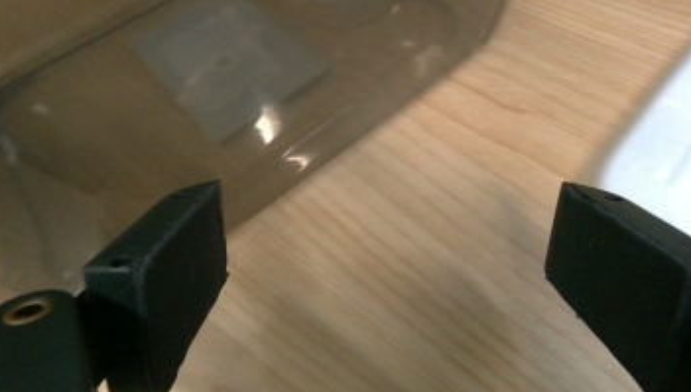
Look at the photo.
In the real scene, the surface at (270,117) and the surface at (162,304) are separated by ten centimetres, point to point.
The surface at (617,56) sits sixteen centimetres from the camera.
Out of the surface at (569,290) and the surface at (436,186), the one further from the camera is the surface at (436,186).
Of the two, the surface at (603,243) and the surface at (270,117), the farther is the surface at (270,117).
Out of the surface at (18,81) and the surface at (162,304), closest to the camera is the surface at (162,304).
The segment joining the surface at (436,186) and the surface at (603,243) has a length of six centimetres.
